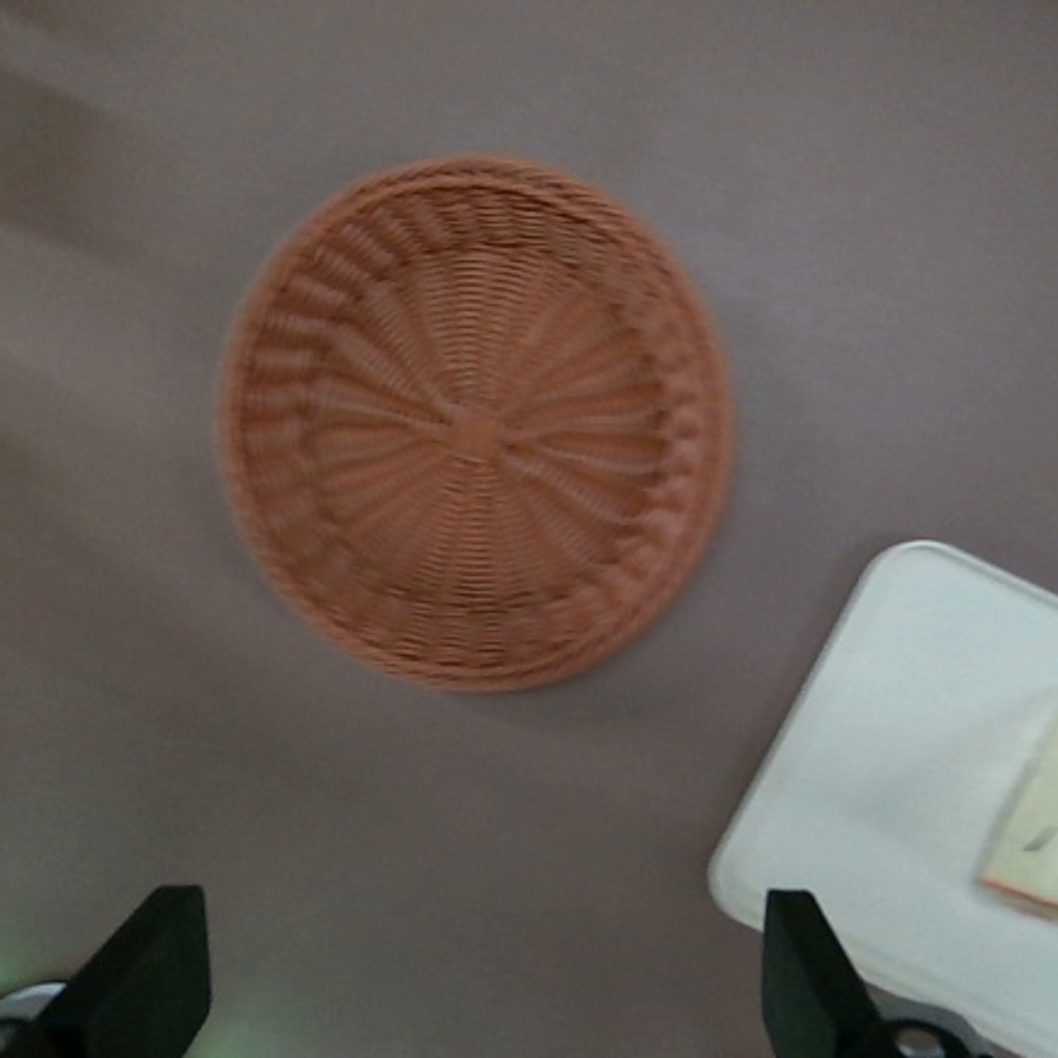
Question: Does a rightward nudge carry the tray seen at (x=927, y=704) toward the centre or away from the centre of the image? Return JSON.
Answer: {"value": "away from the centre"}

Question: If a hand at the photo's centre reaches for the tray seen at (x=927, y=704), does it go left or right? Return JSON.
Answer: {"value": "right"}

